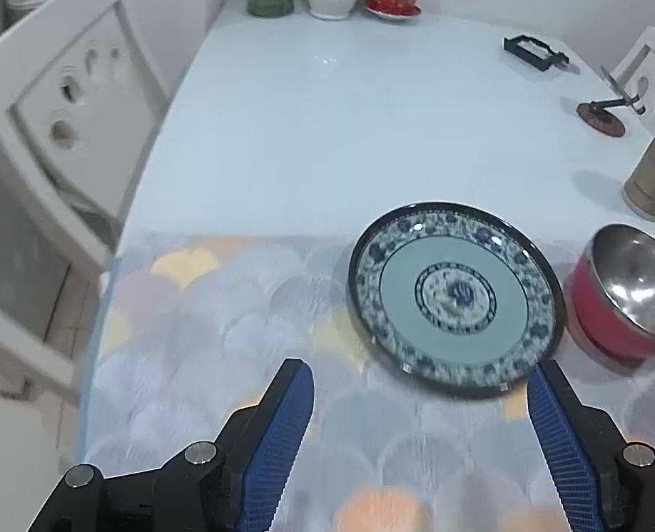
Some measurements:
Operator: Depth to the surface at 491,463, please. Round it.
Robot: 25 cm
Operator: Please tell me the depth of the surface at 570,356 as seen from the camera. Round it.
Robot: 30 cm
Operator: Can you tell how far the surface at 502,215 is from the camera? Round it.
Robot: 42 cm
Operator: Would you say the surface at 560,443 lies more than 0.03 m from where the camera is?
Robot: Yes
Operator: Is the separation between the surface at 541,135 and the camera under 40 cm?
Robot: No
